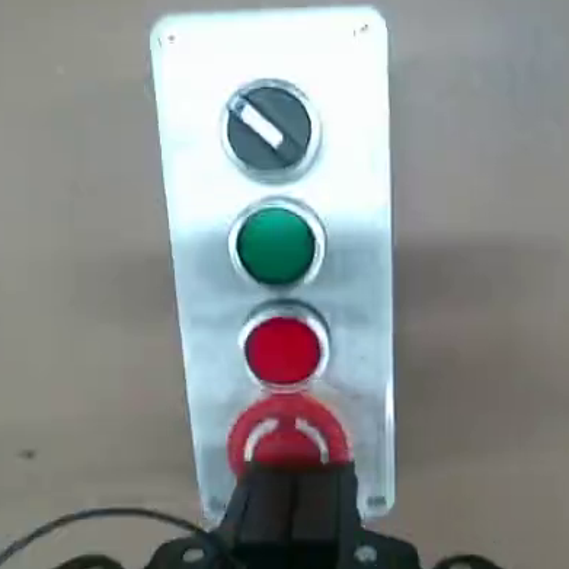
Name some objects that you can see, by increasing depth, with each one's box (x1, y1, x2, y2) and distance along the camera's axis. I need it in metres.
metal button control panel: [151, 7, 394, 521], 0.160 m
green object: [236, 205, 317, 287], 0.170 m

